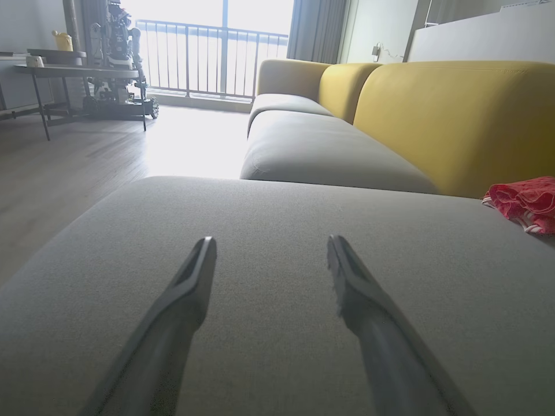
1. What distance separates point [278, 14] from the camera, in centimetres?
That's 358.2 cm.
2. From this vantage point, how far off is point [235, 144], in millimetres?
Looks like 2314 mm.
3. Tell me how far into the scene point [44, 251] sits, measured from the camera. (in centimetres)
Approximately 32.9 cm.
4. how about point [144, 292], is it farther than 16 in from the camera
No
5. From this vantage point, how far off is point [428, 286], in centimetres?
31.4 cm from the camera.
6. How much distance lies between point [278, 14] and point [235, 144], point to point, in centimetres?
The distance is about 232.6 cm.
